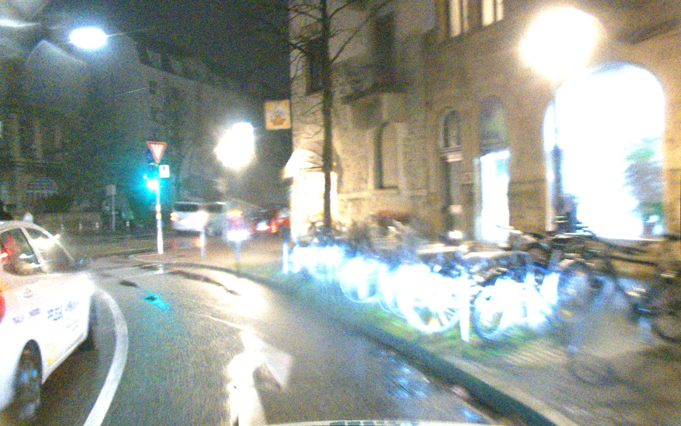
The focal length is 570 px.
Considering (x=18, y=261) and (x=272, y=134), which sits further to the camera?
(x=272, y=134)

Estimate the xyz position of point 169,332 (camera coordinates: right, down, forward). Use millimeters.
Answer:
(-2227, 1473, 7235)

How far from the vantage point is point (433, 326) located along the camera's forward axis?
648 cm

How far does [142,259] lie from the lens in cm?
1868

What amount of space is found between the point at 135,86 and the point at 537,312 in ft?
203

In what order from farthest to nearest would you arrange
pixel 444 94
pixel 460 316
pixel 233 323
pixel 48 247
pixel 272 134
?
pixel 272 134 > pixel 444 94 > pixel 233 323 > pixel 460 316 > pixel 48 247

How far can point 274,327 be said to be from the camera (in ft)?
24.9

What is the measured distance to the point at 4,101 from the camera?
45.3 meters

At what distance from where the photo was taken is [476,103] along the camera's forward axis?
555 inches

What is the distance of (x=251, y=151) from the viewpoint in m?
60.6

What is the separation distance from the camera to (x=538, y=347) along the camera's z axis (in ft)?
19.3

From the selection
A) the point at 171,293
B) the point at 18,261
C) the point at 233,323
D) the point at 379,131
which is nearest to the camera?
the point at 18,261

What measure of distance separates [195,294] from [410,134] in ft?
26.9

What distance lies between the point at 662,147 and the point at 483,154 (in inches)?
196

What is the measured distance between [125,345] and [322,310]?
3.18 m

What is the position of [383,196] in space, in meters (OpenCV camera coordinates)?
(1.13, -0.38, 17.41)

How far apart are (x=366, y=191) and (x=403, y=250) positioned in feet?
34.9

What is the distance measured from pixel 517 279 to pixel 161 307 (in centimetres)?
566

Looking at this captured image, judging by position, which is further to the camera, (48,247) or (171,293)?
(171,293)

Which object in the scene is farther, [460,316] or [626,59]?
[626,59]

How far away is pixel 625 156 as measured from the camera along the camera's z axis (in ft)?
34.0

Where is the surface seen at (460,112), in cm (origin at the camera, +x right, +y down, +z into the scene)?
(292, -236, 1455)

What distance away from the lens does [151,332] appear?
7195mm
